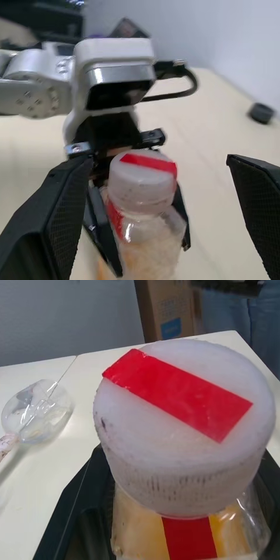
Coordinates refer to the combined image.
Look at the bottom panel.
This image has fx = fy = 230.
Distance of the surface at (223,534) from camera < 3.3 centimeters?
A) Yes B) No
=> B
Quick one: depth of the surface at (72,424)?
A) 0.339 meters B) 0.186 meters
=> A
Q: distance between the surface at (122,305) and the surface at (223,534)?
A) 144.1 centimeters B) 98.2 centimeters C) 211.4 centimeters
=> B
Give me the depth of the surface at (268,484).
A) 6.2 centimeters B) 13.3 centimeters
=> A
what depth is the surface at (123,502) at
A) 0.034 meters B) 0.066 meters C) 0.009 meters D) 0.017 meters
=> B
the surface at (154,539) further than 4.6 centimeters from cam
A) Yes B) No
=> A
